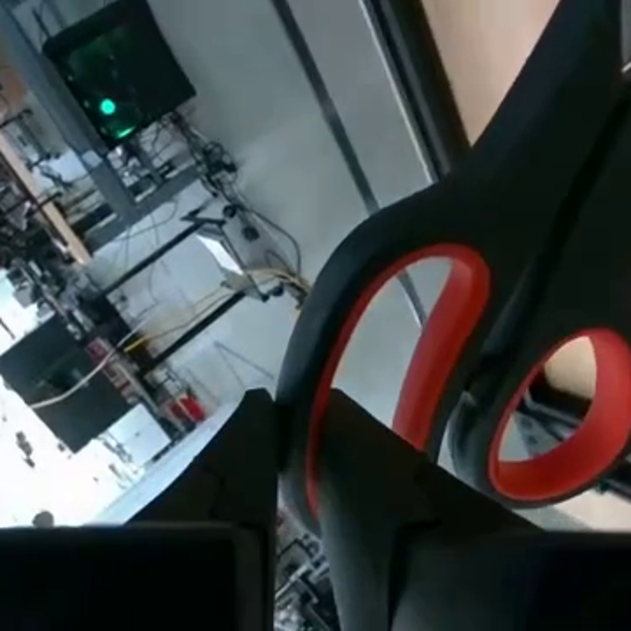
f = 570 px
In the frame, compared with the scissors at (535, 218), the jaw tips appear lower.
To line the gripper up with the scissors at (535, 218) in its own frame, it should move 42 mm right and 38 mm up.
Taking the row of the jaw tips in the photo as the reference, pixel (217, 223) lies above it.
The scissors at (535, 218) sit 57 mm from the gripper's fingertips.
